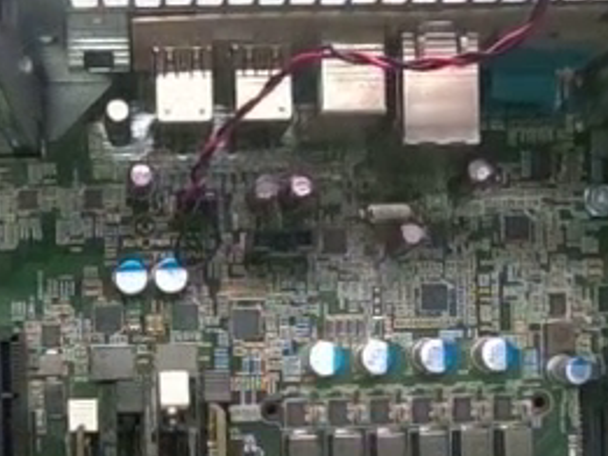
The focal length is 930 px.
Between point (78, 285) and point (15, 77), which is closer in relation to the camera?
point (15, 77)

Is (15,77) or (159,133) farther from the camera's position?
(159,133)

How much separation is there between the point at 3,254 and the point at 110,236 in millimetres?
26

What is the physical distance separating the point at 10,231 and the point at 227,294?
0.054 meters

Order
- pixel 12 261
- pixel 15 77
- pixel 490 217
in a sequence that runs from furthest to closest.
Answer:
pixel 490 217, pixel 12 261, pixel 15 77

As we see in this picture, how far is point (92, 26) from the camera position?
195 mm

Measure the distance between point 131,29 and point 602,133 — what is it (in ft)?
0.396

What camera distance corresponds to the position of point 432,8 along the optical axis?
0.669 feet

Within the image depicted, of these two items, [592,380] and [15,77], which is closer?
[15,77]

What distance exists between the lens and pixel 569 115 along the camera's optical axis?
245 mm

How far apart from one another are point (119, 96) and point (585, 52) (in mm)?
108

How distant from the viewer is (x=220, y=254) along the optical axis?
22.5cm

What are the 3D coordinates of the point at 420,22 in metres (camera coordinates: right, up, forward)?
(0.023, 0.042, 0.207)

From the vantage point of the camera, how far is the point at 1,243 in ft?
0.709

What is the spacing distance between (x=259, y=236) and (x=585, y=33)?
0.274ft

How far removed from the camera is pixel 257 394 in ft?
0.727

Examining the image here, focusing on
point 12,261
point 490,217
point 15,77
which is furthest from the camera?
point 490,217

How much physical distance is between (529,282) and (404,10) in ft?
0.249

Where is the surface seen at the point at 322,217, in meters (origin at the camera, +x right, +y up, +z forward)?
(0.004, 0.002, 0.230)

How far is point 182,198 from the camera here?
213mm

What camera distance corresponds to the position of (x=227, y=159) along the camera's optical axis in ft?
0.741

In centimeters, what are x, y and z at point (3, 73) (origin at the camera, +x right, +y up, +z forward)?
(-5.5, 2.9, 16.9)

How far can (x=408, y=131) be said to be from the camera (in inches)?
8.12
